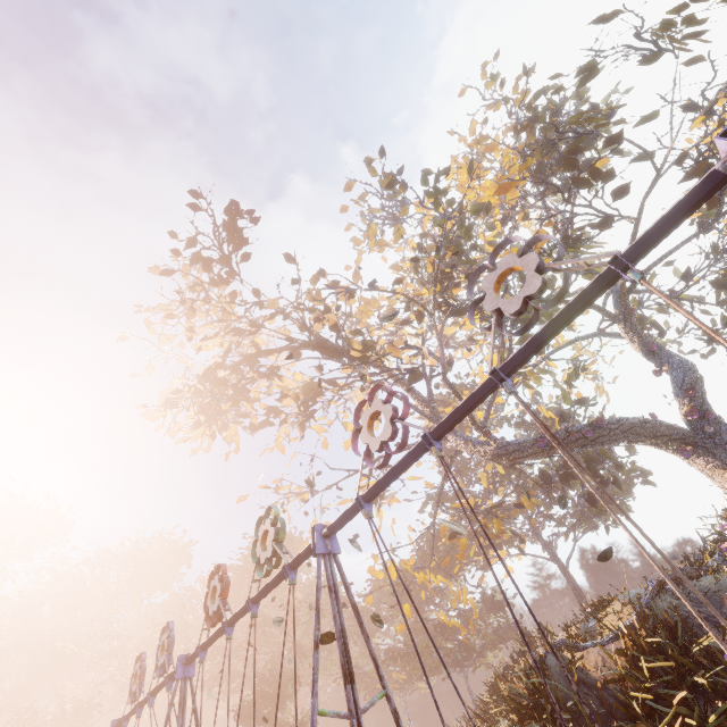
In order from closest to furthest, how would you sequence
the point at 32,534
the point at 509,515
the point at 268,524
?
the point at 268,524
the point at 509,515
the point at 32,534

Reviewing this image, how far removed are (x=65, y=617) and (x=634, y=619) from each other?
69589 millimetres

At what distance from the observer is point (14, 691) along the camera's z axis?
39.2m

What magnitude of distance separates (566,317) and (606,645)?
33.1 ft

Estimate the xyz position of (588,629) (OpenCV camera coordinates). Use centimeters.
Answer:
(744, 879, 1199)

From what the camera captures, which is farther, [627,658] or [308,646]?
[308,646]

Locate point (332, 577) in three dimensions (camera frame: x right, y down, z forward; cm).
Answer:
(-43, 294, 499)

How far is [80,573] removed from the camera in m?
52.3

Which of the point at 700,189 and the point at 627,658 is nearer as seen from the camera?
the point at 700,189

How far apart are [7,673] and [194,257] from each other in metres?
57.6

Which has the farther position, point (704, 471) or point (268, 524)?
point (704, 471)

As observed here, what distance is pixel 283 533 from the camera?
20.9ft

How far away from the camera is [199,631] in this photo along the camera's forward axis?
180ft

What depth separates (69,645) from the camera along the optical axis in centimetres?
4278

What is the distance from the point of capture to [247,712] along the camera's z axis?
2906 centimetres

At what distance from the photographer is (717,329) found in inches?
882

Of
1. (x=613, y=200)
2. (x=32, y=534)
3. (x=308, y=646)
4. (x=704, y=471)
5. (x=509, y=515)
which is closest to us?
(x=704, y=471)

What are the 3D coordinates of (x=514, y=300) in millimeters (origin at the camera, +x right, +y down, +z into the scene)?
(1587, -665, 3832)

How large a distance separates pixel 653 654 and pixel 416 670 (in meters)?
43.9

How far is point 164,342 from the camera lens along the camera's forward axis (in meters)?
21.5

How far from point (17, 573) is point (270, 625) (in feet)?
130

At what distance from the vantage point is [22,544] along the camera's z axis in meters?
53.3

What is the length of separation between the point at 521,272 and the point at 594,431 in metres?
7.25
